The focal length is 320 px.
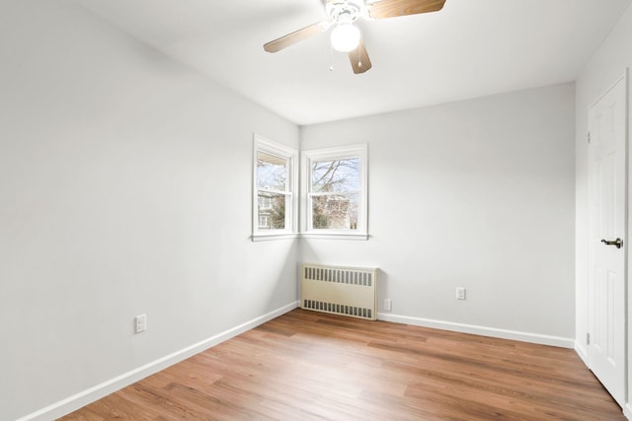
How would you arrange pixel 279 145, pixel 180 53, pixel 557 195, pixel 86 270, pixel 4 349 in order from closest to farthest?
pixel 4 349 → pixel 86 270 → pixel 180 53 → pixel 557 195 → pixel 279 145

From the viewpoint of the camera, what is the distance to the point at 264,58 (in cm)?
262

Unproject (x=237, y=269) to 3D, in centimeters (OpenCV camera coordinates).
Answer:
(-80, 61, 331)

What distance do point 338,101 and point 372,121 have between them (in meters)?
0.64

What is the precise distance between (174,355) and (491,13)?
3338 mm

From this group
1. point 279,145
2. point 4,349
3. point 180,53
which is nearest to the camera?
point 4,349

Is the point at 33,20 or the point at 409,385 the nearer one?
the point at 33,20

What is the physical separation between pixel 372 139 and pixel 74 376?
3476 mm

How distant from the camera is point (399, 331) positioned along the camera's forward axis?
11.2ft

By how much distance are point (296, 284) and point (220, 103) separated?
2.46 metres

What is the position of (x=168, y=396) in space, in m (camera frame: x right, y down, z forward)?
(-0.98, 1.23, 2.14)

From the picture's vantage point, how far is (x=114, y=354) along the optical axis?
2.20 m

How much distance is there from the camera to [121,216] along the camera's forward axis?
7.41 ft

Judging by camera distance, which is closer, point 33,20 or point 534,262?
point 33,20

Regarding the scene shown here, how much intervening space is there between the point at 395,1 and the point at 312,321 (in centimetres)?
318

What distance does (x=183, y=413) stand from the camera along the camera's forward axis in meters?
1.95

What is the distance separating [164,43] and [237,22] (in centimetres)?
67

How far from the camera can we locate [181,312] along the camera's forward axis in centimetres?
270

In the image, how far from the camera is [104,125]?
7.06 ft

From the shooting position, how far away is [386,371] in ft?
8.23

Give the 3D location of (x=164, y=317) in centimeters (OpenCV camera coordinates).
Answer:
(-120, 85, 256)

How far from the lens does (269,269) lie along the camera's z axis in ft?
12.4

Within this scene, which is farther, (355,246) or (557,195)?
(355,246)
